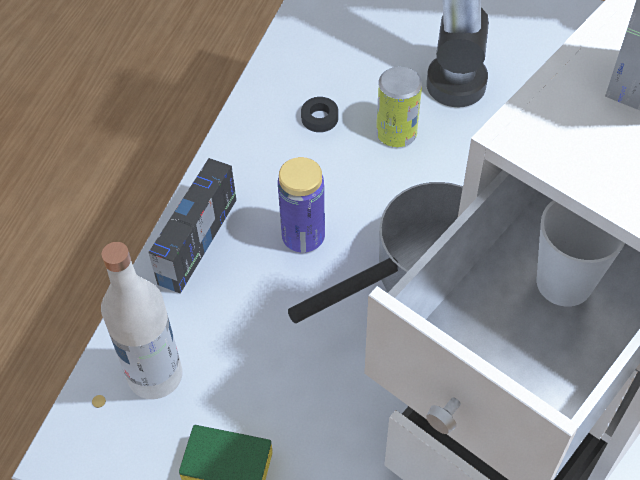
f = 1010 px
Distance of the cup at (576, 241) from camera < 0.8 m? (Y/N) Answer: N
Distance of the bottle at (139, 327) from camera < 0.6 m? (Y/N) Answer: N
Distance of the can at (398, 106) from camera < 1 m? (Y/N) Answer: N
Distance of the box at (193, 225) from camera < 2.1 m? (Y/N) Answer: Y
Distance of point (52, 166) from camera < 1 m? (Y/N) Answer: N
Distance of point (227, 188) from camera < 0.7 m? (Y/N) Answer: N
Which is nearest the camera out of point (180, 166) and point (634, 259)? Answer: point (634, 259)
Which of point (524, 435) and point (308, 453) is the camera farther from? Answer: point (308, 453)
